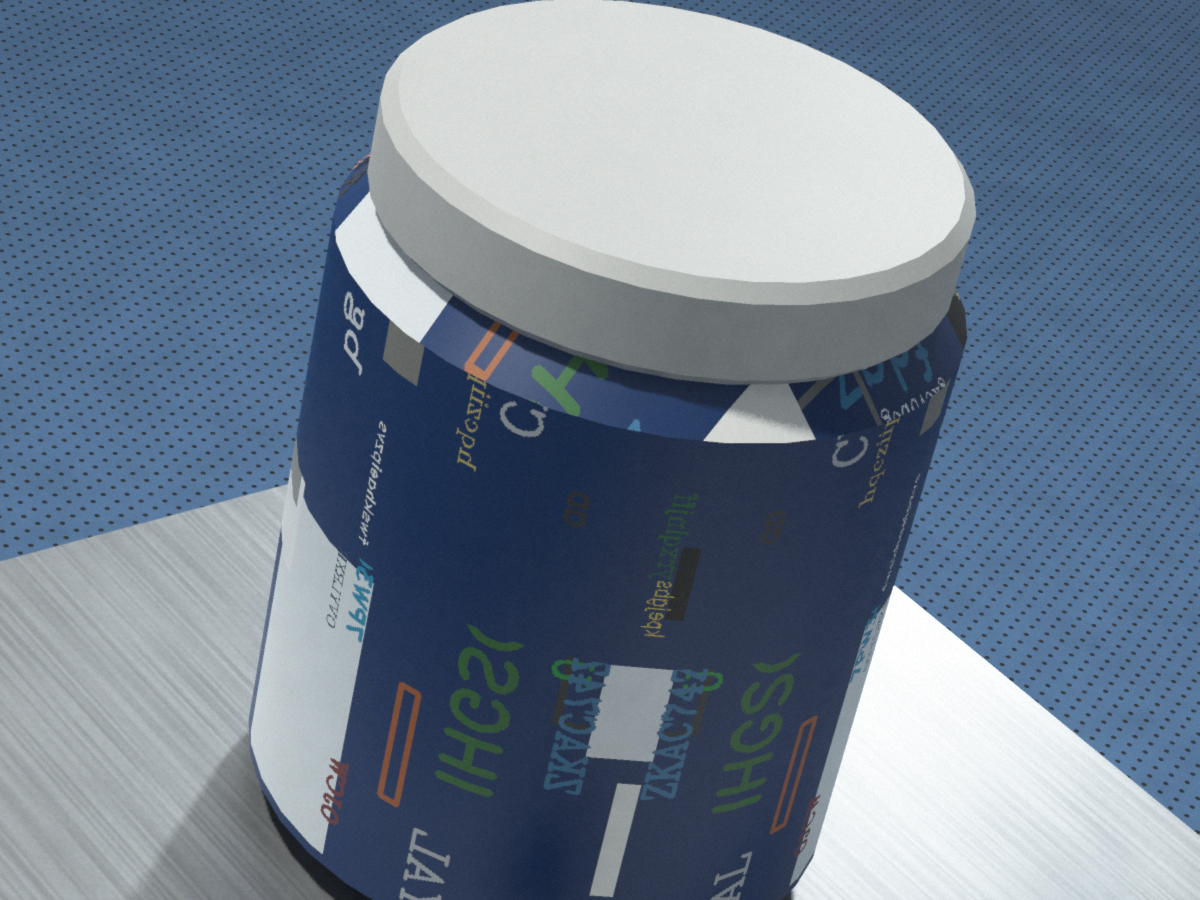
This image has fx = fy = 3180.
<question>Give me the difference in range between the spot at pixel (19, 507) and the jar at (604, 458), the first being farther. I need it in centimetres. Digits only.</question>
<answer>232.7</answer>
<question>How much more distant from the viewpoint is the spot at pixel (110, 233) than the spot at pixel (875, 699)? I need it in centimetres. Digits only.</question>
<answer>261.9</answer>
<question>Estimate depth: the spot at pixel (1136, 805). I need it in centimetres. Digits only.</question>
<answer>50.2</answer>
